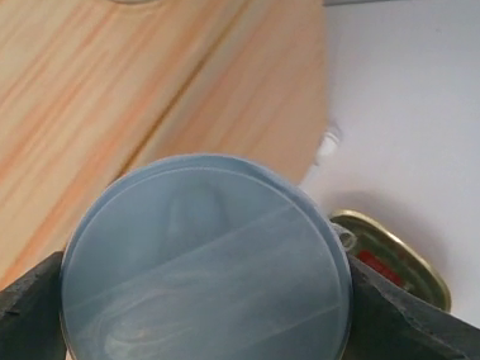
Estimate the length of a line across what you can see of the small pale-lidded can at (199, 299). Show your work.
Actual size ≈ 7.2 cm
Opposite edges: (62, 299), (351, 299)
Apparent size = 351 − 62 = 289 px
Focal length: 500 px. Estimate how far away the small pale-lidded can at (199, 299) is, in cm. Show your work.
Depth = focal length × actual size / apparent size = 500 × 7.2 / 289 = 12.5 cm
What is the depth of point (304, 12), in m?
0.346
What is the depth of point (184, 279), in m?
0.122
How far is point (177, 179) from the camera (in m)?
0.123
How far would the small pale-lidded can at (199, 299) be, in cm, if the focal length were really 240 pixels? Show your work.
Depth = focal length × actual size / apparent size = 240 × 7.2 / 289 = 6.0 cm
